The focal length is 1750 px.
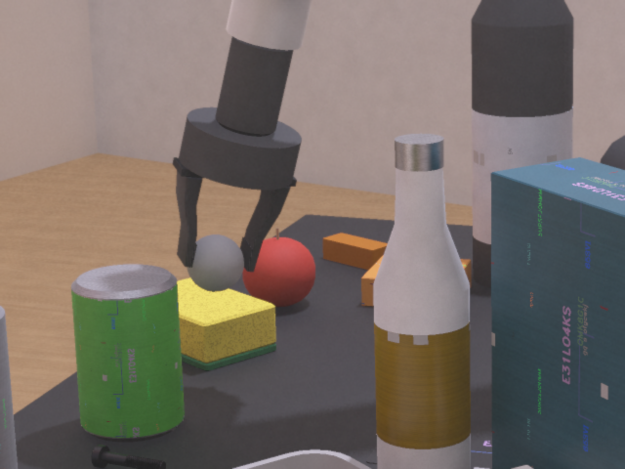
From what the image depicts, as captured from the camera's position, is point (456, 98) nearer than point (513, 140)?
No

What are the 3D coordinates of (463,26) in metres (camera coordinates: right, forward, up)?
(0.452, 5.239, 0.622)

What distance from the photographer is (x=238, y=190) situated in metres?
5.66

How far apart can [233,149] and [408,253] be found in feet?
0.69

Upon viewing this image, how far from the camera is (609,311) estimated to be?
0.98 metres

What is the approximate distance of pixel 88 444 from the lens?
122.0 centimetres

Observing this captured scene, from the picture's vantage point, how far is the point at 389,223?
69.42 inches

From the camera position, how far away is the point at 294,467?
1.09 meters

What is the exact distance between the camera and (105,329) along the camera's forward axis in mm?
1197

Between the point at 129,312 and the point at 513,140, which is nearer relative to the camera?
the point at 129,312

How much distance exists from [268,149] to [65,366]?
2911 millimetres

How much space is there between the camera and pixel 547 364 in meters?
1.04

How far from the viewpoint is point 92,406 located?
122.0cm

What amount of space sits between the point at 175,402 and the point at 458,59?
13.556 feet

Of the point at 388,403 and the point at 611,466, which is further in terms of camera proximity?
the point at 388,403

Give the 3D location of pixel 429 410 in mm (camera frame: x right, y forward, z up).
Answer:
(72, 1082, -109)

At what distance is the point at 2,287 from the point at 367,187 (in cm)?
138.0
